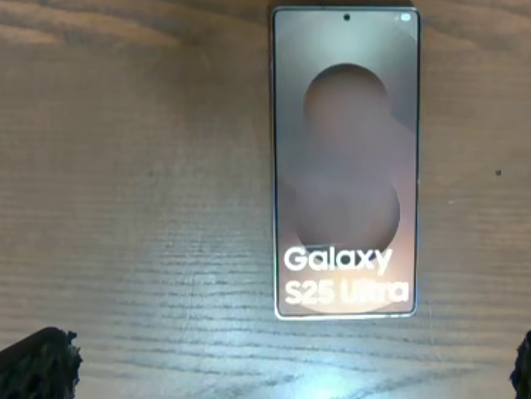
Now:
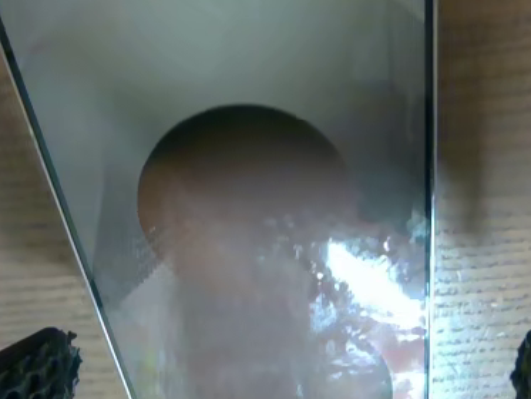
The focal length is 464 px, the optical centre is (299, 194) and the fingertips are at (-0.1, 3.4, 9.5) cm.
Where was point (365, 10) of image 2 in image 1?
[398, 37]
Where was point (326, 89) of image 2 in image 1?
[381, 62]
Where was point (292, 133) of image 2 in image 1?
[367, 77]
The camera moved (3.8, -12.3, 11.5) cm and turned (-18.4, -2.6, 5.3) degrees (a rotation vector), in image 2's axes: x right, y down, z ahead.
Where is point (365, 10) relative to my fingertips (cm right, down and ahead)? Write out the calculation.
Same point in image 1: (398, 37)
Lens distortion: small
Without the rotation = (398, 37) rotated by (18.4, 2.6, -5.3) degrees = (416, -172)
Shift in y = -172 - 10 = -182 px
Pixels from centre = -172 - 194 = -366 px
Depth = (focal length · move down - pixels from centre · move ahead) / shift = (464 · (-12.3) - (-366) · 11.5) / (-182) = (-5707.2 - (-4209)) / (-182) = -1498.2 / (-182) = 8.2 cm
Right of the camera = (x - centre x) · depth / focal length = (365 - 299) · 8.2 / 464 = 1.2 cm
Down from the camera = (y - centre y) · depth / focal length = (10 - 194) · 8.2 / 464 = -3.3 cm
Offset = (right, down, depth) - fingertips = (1.2, -3.3, 8.2) - (-0.1, 3.4, 9.5) = (1.3, -6.7, -1.3) cm
Between the fingers? no
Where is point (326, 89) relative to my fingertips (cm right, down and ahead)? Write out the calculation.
Same point in image 1: (381, 62)
Lens distortion: small
Without the rotation = (381, 62) rotated by (18.4, 2.6, -5.3) degrees = (396, -135)
Shift in y = -135 - 89 = -224 px
Pixels from centre = -135 - 194 = -329 px
Depth = (focal length · move down - pixels from centre · move ahead) / shift = (464 · (-12.3) - (-329) · 11.5) / (-224) = (-5707.2 - (-3783.5)) / (-224) = -1923.7 / (-224) = 8.6 cm
Right of the camera = (x - centre x) · depth / focal length = (326 - 299) · 8.6 / 464 = 0.5 cm
Down from the camera = (y - centre y) · depth / focal length = (89 - 194) · 8.6 / 464 = -1.9 cm
Offset = (right, down, depth) - fingertips = (0.5, -1.9, 8.6) - (-0.1, 3.4, 9.5) = (0.6, -5.3, -0.9) cm
Between the fingers? no
